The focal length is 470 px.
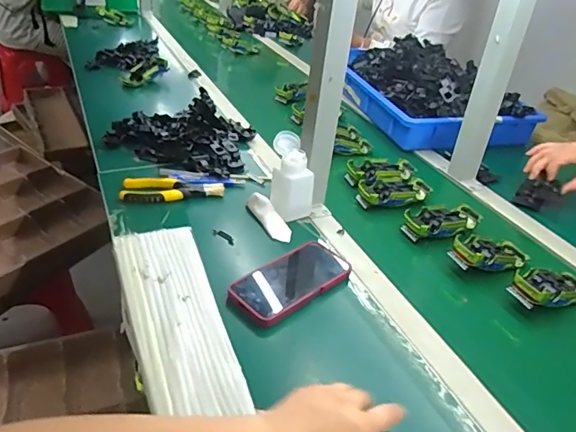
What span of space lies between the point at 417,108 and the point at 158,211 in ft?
2.031

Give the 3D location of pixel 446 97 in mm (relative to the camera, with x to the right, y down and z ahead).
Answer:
(340, -253, 1011)

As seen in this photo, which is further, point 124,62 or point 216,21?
point 216,21

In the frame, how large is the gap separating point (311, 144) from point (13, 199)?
81.7 cm

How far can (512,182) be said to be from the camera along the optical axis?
38.56 inches

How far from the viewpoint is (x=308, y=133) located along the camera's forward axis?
72.9 cm

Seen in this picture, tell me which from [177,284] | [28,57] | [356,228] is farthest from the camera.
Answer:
[28,57]

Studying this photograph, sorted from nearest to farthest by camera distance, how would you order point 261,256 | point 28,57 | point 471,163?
point 261,256 < point 471,163 < point 28,57

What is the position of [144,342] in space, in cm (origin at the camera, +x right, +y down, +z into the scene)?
(-16.4, 14.4, 54.0)

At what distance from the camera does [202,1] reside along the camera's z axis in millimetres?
2068

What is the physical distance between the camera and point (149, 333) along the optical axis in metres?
0.550

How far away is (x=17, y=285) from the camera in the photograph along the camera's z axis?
0.918 meters

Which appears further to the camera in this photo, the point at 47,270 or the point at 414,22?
the point at 414,22

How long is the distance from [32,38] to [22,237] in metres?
1.573

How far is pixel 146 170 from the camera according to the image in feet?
2.763

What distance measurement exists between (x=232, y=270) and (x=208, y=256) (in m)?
0.046

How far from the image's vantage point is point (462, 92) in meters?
0.994

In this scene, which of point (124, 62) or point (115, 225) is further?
point (124, 62)

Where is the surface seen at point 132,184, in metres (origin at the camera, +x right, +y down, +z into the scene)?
(-0.262, -0.052, 0.790)

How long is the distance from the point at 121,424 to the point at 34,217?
0.830m

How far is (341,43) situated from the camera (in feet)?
2.141

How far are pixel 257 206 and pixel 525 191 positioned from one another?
1.668 ft

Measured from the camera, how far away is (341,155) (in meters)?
0.963
